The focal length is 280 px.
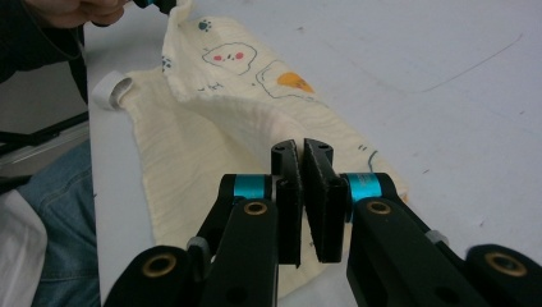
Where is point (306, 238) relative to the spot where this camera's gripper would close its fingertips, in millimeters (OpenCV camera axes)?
(13, 46, 58)

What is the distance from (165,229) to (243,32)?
0.787 ft

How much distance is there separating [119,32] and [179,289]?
19.13 inches

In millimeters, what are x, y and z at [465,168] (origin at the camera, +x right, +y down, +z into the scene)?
(127, 10, 179)

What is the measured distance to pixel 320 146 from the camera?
0.359ft

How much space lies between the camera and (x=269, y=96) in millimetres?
250

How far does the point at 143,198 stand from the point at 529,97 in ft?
0.982

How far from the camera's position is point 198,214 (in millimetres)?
197

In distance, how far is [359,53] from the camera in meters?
0.275

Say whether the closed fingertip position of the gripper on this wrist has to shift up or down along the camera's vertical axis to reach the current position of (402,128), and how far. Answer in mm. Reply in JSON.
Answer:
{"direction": "up", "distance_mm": 25}

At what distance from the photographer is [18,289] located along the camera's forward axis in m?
0.250

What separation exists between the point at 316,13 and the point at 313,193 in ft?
1.035

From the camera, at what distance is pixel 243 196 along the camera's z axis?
83 millimetres

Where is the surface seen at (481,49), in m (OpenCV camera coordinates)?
(0.186, -0.092, 0.244)

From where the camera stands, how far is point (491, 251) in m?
0.055

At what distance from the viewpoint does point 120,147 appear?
0.260 meters

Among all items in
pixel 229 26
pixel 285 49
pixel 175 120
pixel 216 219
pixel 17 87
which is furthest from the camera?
pixel 17 87

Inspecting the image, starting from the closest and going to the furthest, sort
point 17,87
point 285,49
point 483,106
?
point 483,106, point 285,49, point 17,87

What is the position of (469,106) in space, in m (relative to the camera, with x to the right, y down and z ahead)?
(0.150, -0.035, 0.208)

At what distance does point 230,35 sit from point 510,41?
0.272m

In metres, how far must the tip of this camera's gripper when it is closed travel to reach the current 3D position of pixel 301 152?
0.023

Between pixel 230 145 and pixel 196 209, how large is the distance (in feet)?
0.197

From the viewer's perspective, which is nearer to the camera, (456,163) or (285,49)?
(456,163)

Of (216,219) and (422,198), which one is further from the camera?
(422,198)

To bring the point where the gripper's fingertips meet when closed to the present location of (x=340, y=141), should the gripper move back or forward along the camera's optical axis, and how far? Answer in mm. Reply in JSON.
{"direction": "forward", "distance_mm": 96}

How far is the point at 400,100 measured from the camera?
226 millimetres
